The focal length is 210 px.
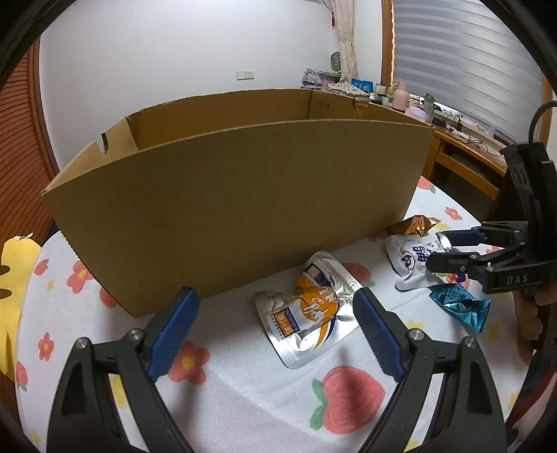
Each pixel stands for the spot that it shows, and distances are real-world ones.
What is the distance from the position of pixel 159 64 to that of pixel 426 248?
2.020m

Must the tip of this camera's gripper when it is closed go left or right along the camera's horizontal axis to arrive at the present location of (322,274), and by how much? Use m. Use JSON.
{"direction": "right", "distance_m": 0.036}

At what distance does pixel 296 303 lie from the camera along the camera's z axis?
13.8 centimetres

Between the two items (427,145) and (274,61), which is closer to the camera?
(427,145)

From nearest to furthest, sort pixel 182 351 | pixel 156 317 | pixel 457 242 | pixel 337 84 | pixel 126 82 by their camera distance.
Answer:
pixel 156 317, pixel 182 351, pixel 457 242, pixel 126 82, pixel 337 84

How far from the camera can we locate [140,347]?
6.2 cm

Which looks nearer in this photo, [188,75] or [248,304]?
[248,304]

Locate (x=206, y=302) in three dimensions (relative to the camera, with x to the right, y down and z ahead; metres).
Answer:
(-0.054, 0.056, 0.152)

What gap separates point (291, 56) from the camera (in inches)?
62.55

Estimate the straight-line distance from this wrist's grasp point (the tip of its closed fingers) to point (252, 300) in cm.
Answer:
3.6

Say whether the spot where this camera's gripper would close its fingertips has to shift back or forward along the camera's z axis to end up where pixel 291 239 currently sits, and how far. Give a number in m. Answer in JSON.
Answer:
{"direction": "forward", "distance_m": 0.021}

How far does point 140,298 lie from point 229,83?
79.25 inches

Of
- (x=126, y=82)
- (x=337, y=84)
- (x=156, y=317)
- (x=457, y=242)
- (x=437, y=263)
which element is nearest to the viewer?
(x=156, y=317)

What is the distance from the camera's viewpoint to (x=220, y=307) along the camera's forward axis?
150 millimetres

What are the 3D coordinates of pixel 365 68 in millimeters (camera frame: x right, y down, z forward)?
(829, -1515, 1437)

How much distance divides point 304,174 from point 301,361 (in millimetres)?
117

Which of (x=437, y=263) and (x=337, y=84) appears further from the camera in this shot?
(x=337, y=84)

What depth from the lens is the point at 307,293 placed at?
0.471 ft

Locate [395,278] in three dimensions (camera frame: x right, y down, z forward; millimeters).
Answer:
(107, 43, 168)

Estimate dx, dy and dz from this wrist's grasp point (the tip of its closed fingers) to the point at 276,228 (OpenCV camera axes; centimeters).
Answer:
(0.0, -3.6, 0.7)

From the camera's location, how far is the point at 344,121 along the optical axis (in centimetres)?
10.3

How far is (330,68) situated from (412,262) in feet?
8.190

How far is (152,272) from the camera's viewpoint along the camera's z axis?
115mm

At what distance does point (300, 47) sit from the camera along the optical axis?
1545 mm

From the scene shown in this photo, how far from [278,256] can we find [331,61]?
248.0 centimetres

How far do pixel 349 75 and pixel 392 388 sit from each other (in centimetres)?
216.7

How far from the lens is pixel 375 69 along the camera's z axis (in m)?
1.353
